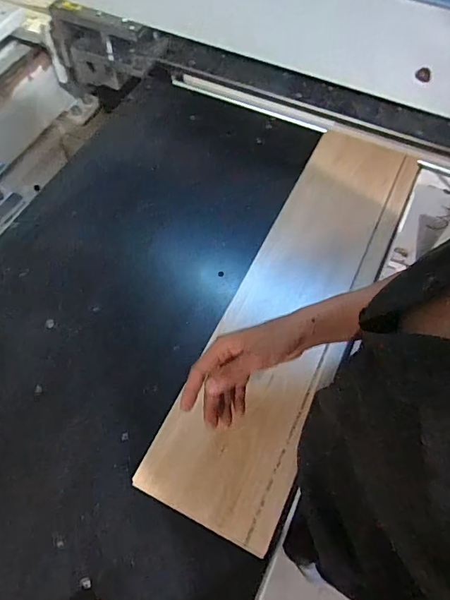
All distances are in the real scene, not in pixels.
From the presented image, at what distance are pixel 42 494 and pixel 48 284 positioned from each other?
0.31m

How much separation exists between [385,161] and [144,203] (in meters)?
0.44

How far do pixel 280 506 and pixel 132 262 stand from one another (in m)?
0.43

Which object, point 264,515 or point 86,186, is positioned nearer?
point 264,515

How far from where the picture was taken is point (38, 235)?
745 mm

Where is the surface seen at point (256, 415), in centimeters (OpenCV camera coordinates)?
(4.1, 15.0, 58.0)

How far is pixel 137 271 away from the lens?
28.60 inches

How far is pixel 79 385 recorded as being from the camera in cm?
62.8

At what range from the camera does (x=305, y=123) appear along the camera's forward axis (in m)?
0.90

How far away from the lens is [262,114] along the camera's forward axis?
91.7 centimetres

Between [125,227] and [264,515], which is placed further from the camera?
[125,227]

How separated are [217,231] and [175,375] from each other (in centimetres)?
26.7

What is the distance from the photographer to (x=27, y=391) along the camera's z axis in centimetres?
62.5

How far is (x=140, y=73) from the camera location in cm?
99.8

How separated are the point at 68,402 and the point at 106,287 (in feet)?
0.62

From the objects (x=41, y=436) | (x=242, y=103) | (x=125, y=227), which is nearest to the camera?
(x=41, y=436)

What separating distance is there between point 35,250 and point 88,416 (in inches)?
11.75

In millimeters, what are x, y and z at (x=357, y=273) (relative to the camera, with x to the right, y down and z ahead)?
(204, -41, 688)

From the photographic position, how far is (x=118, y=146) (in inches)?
33.06

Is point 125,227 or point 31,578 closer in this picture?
point 31,578

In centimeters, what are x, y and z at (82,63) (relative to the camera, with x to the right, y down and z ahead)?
(-32.3, -53.3, 101.0)

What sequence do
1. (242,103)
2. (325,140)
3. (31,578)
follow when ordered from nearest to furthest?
1. (31,578)
2. (325,140)
3. (242,103)

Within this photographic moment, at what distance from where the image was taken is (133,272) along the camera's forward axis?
0.73 meters
